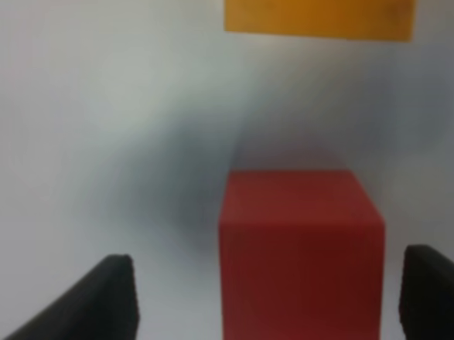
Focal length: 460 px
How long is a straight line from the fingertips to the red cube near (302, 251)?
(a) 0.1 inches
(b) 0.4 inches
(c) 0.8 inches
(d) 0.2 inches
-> c
